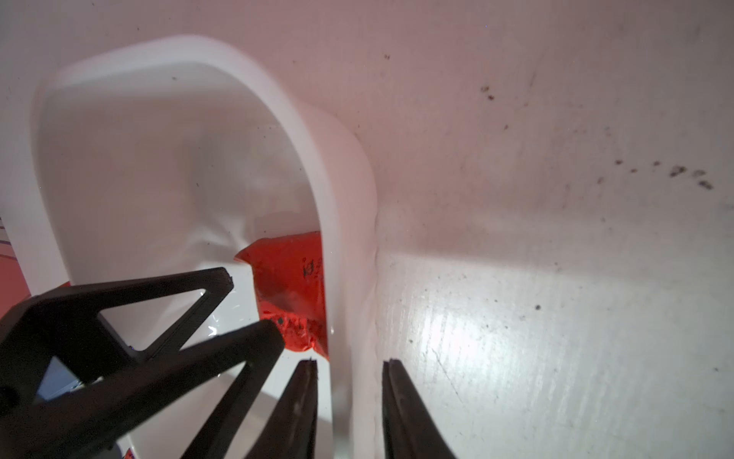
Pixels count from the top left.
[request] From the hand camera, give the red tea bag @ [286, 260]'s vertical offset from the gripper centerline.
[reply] 1.7 cm up in the wrist view.
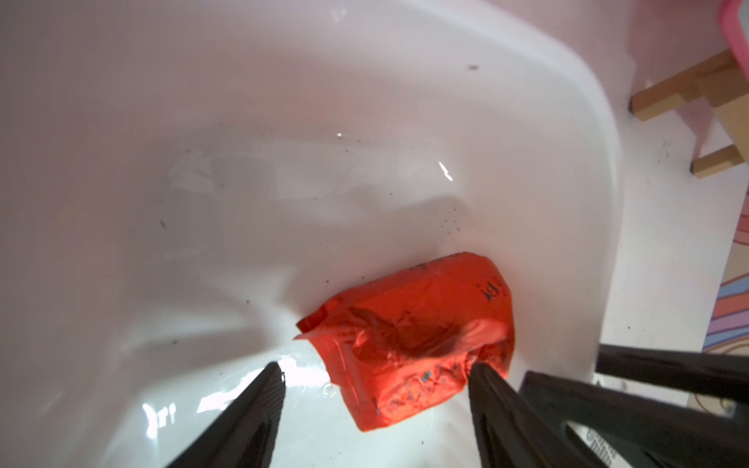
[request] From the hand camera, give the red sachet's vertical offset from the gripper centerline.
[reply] 1.5 cm up in the wrist view.
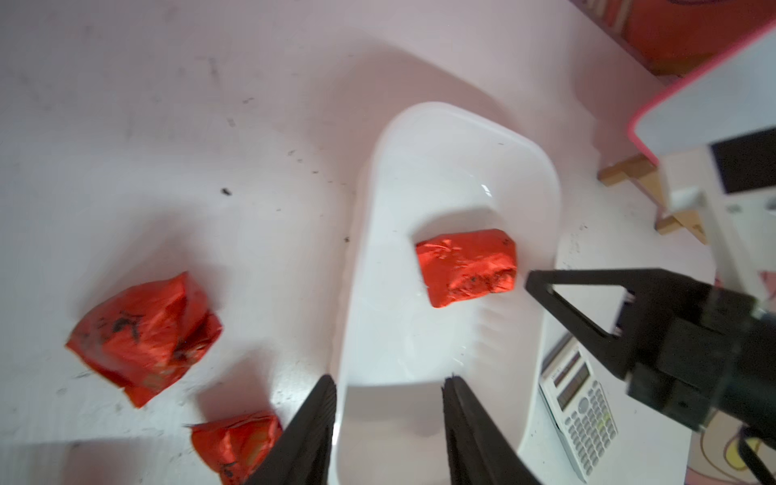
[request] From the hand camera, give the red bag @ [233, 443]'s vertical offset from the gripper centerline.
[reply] 8.7 cm down in the wrist view.
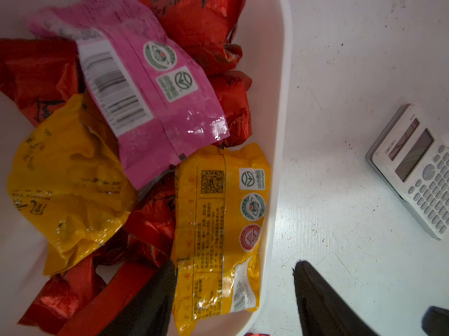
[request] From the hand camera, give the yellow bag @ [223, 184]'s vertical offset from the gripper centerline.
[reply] 3.3 cm up in the wrist view.
